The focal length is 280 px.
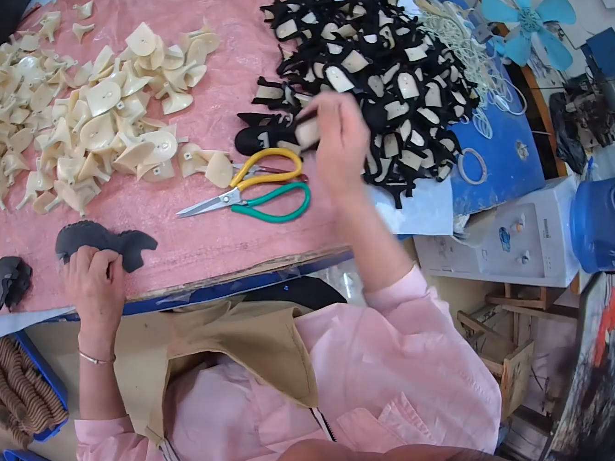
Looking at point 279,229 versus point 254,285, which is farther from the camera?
point 254,285

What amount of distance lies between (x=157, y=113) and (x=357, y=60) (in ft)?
1.044

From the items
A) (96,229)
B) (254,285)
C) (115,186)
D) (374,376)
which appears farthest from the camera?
(254,285)

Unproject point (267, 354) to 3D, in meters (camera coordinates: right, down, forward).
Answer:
(-0.040, 0.131, 0.276)

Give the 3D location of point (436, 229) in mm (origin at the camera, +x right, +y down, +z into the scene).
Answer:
(241, -3, 488)

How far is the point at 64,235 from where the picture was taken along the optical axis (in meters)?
0.275

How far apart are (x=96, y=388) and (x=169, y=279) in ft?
0.639

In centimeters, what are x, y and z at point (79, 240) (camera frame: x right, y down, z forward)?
(-30.2, 1.4, 28.7)

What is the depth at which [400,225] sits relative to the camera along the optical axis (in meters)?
0.462

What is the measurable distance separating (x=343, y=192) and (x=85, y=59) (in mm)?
508

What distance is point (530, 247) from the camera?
0.623 meters

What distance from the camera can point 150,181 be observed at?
0.363 metres

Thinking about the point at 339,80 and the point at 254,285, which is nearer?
the point at 339,80

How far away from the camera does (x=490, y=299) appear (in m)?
1.347

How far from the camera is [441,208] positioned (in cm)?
49.3

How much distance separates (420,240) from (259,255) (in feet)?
2.996

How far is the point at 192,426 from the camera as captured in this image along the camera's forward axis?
20.1 cm

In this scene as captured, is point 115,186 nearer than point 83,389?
No

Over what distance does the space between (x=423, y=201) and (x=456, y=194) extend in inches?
3.81

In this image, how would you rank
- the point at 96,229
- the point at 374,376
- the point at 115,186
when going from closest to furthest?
the point at 374,376, the point at 96,229, the point at 115,186

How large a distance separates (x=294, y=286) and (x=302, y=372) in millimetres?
270

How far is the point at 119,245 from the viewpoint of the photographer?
32.4 centimetres

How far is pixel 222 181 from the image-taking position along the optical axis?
14.45 inches
